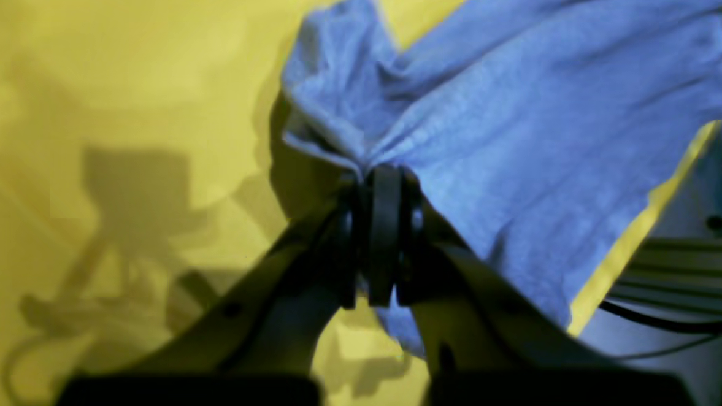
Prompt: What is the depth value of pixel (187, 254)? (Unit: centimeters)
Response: It's 17.5 cm away.

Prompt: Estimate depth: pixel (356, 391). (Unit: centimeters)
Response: The camera is 19.6 cm from pixel (356, 391).

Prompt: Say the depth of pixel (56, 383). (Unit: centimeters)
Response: It's about 15.7 cm away.

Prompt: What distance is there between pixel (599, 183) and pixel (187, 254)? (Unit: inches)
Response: It comes to 10.9 in.

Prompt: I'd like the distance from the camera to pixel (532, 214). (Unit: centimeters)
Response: The depth is 22.4 cm.

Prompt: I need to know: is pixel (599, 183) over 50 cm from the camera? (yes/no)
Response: no

